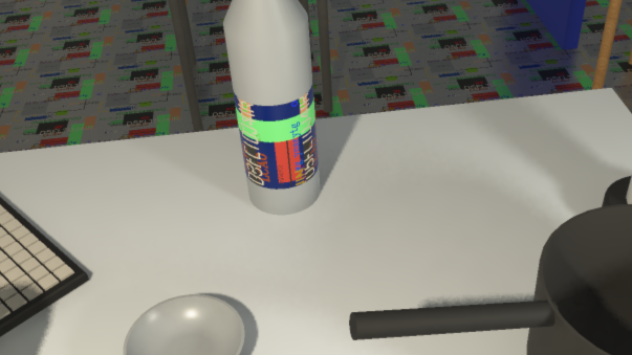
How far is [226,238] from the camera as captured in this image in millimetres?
863

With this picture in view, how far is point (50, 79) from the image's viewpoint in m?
2.424

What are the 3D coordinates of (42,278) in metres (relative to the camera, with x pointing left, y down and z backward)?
(0.296, 0.109, -0.809)

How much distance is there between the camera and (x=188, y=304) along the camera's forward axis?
2.496 feet

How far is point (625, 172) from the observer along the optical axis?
2.999ft

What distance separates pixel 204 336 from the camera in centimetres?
74.7

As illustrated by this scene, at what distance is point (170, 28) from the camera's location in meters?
2.649

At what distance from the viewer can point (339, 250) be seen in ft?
2.745

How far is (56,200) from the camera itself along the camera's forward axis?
0.935m

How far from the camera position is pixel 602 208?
0.696m
